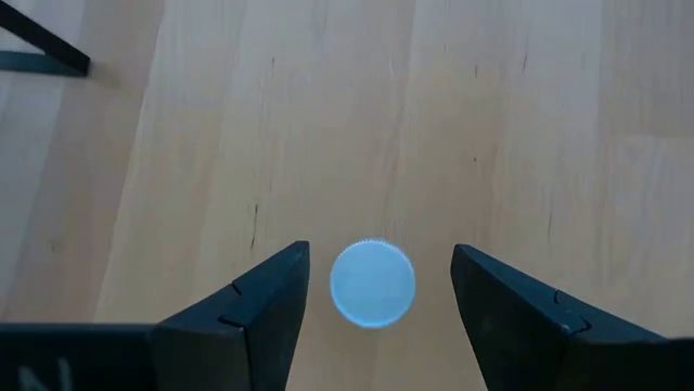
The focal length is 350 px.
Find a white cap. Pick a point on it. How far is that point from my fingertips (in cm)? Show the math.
Where the fingertips would meet: at (382, 260), depth ≈ 11.0 cm
White cap: at (372, 275), depth ≈ 10.8 cm
Forward = object depth - fingertip depth = 10.8 - 11.0 = -0.2 cm
Right of the fingertips ≈ -0.3 cm
Down from the fingertips ≈ 0.4 cm
Distance = √(forward² + right² + down²) = √((-0.2)² + (-0.3)² + 0.4²) = 0.5 cm
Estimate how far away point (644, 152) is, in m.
0.16
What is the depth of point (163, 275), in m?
0.17
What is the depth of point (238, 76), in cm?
18.7
